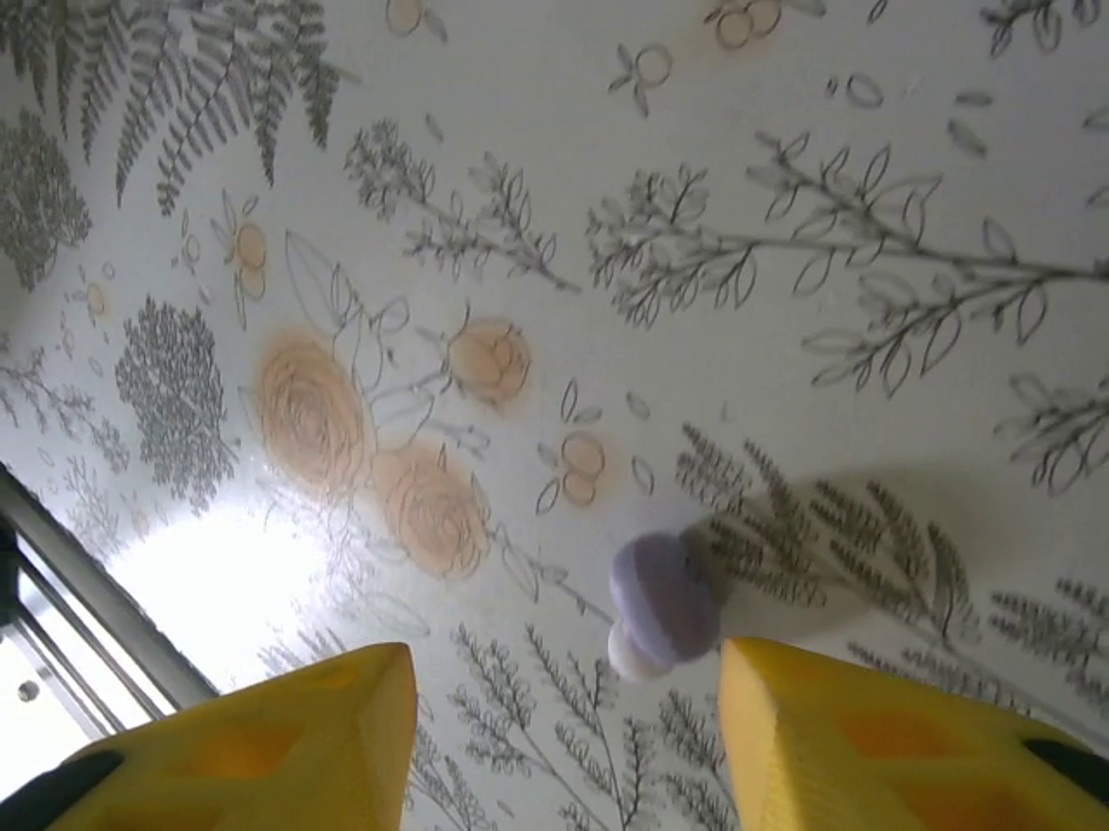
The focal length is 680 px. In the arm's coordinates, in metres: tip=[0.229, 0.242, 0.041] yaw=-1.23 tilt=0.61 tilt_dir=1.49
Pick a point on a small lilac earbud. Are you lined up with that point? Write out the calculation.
Small lilac earbud: at (667, 624)
Going straight down, the gripper lands at: (628, 615)
Gap right in the picture ≈ 0.006 m
Gap up in the picture ≈ 0.000 m
Picture right, in the arm's axes = (cos(yaw), sin(yaw)) = (cos(-1.23), sin(-1.23)) = (0.334, -0.942)
Picture up, in the arm's axes = (-sin(yaw), cos(yaw)) = (0.942, 0.334)
Move = gap right × picture right + gap up × picture up = 0.006 × (0.334, -0.942) + 0.000 × (0.942, 0.334) = (0.002, -0.006) m
New position = tip + move = (0.229, 0.242) + (0.002, -0.006) = (0.231, 0.236) m
Length of the move = √(0.002² + (-0.006)²) = 0.006 m
Lined up (within 0.02 m)? 0.006 < 0.02, so yes
